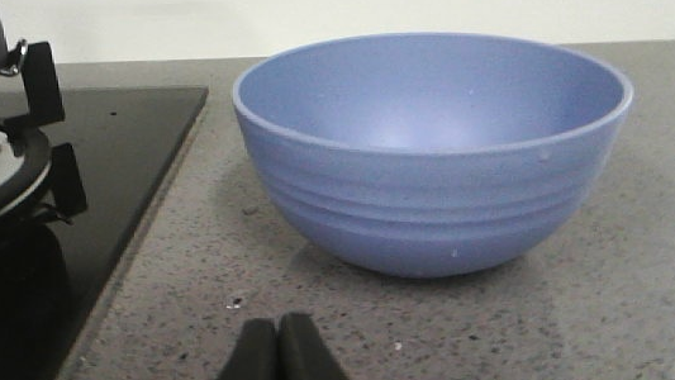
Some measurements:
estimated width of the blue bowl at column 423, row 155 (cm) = 12
